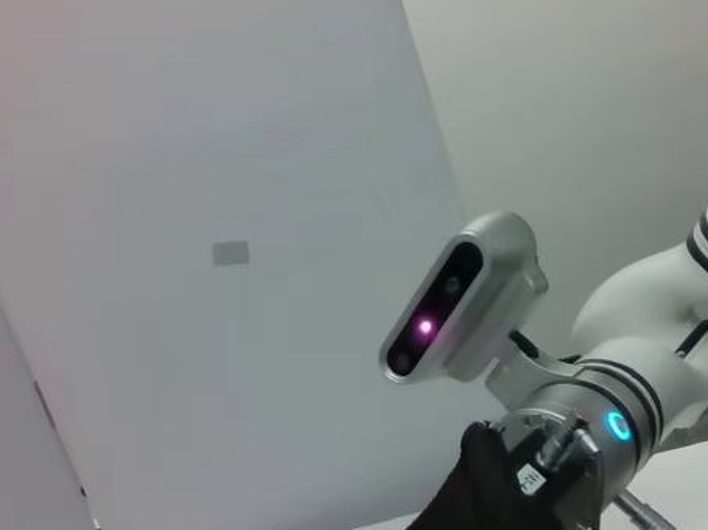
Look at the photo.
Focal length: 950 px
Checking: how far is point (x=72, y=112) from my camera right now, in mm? 786 millimeters.
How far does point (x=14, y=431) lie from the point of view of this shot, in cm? 77.5 centimeters.
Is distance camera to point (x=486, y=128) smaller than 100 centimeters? No.
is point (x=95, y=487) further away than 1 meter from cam No.
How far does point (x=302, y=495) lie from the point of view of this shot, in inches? 33.2 inches.
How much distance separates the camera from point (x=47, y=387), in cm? 83.0 centimeters.
